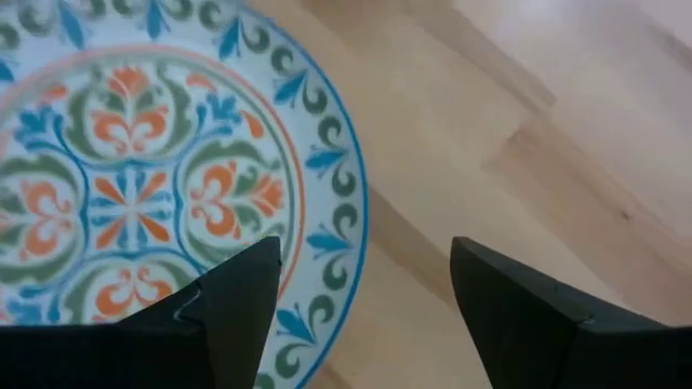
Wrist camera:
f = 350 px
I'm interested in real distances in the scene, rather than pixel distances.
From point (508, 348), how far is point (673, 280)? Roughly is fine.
Straight line: 14 centimetres.
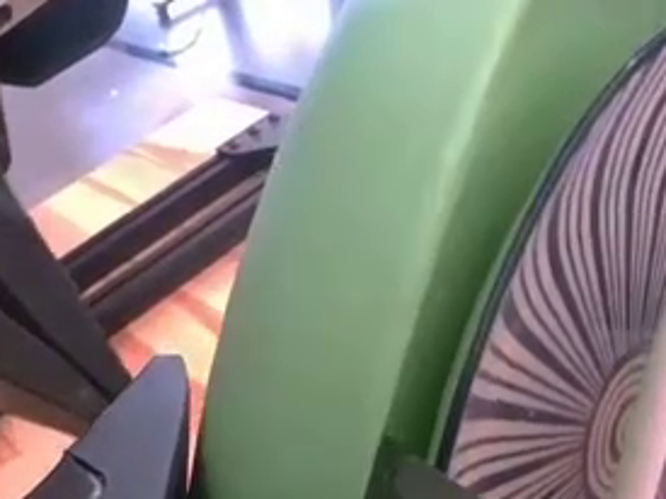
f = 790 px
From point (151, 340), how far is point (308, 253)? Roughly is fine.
Straight line: 39 centimetres.
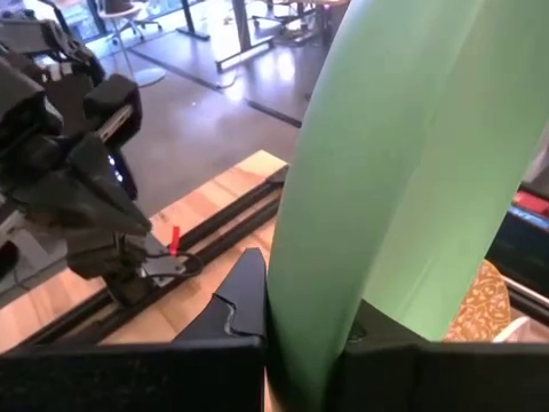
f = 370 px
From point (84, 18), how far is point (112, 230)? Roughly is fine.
Straight line: 401 centimetres.
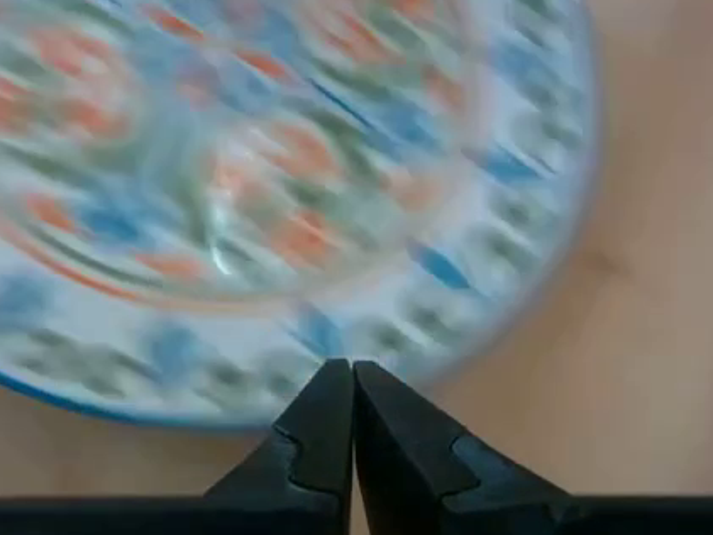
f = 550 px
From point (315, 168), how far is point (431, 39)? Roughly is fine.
Straight line: 5 centimetres.
